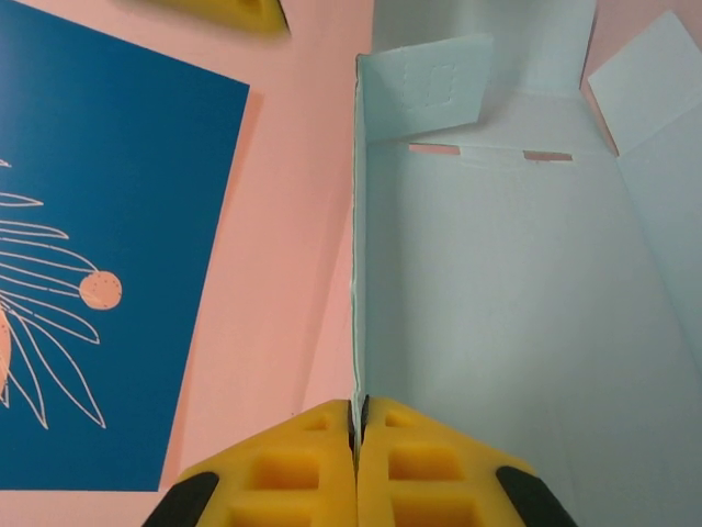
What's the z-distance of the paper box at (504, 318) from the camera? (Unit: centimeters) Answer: approx. 15.2 centimeters
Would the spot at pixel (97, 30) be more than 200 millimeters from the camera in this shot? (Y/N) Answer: Y
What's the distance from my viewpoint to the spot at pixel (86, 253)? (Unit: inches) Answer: approx. 15.4 inches
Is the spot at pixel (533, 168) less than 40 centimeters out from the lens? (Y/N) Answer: Y
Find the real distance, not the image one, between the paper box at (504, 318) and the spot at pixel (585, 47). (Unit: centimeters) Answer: approx. 13.6 centimeters
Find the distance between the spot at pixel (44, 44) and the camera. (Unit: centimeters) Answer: approx. 36.8 centimeters
